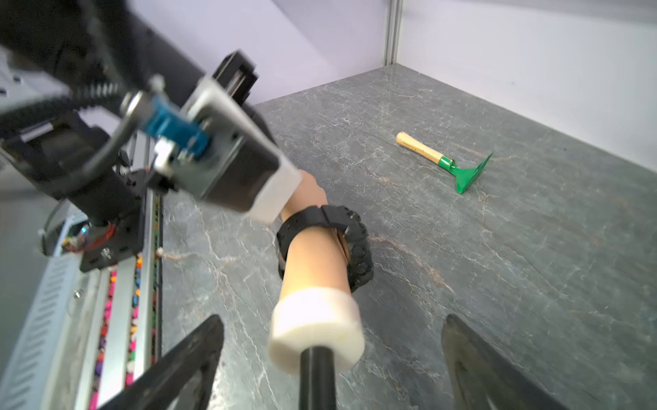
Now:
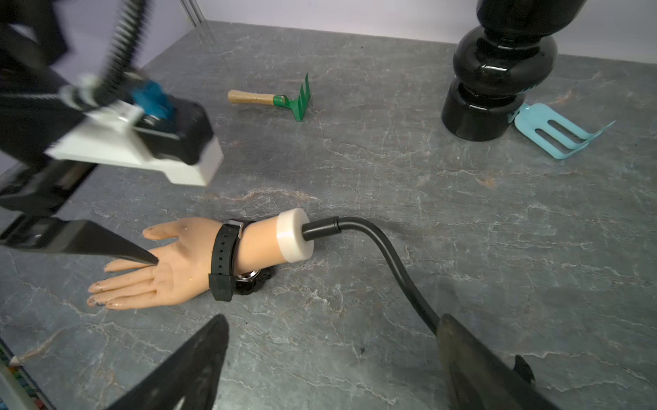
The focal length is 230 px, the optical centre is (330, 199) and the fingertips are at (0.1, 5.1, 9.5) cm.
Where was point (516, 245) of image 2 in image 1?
out of view
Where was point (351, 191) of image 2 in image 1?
[502, 314]
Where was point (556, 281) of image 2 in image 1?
out of view
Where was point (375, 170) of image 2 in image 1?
[546, 308]
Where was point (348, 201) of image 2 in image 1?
[494, 323]
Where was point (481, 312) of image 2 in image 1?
out of view
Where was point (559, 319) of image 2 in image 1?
out of view
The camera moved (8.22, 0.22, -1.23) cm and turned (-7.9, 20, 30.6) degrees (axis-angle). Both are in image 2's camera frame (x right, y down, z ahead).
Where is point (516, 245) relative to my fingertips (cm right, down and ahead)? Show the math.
Same point in image 1: out of view, so can't triangulate
Depth by eye: about 25.2 cm
Right of the camera: about 20.5 cm
Down from the camera: about 4.7 cm
From the fingertips = (right, down, depth) - fingertips = (20.5, 4.7, 25.2) - (0.1, 5.1, 9.5) = (20.4, -0.4, 15.7) cm
If I closed now, would that point be between the fingertips? no
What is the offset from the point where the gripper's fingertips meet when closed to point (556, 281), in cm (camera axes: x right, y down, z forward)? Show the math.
Same point in image 1: out of view, so can't triangulate
Depth by eye: about 23.0 cm
Right of the camera: about 22.7 cm
Down from the camera: about 7.7 cm
From the fingertips = (right, down, depth) - fingertips = (22.7, 7.7, 23.0) - (0.1, 5.1, 9.5) = (22.6, 2.6, 13.5) cm
If I closed now, would that point be between the fingertips? no
